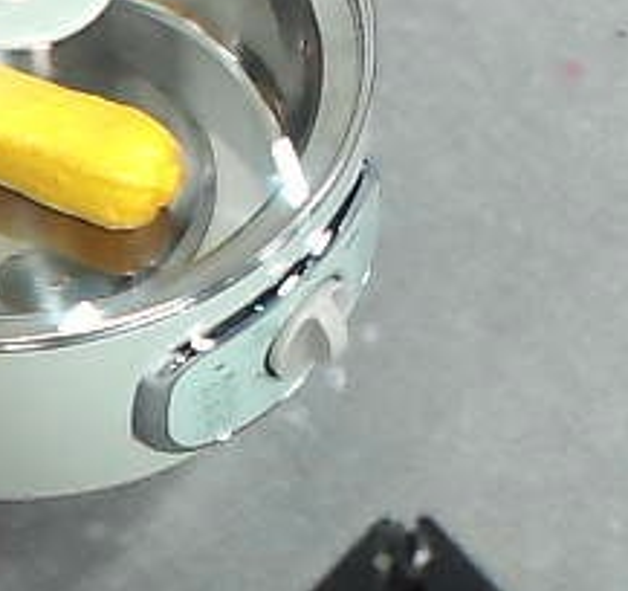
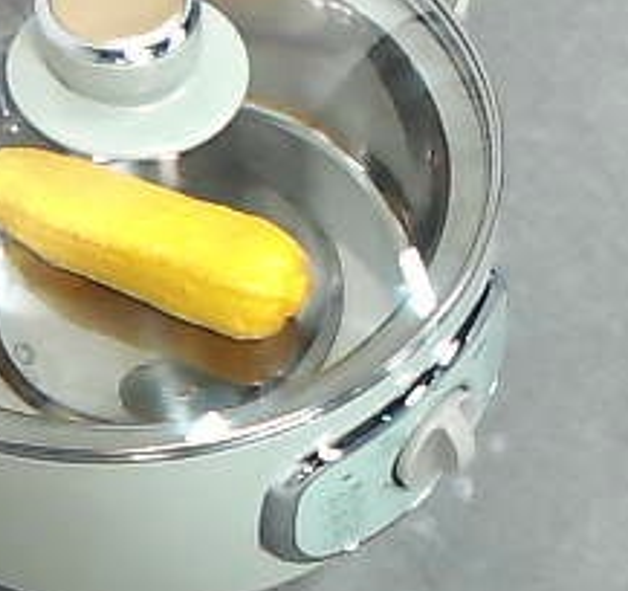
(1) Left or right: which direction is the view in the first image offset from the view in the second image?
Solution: right
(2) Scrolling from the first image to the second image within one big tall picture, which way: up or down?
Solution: up
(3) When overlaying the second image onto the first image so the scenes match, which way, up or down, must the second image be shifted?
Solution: up
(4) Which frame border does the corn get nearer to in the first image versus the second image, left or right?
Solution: left
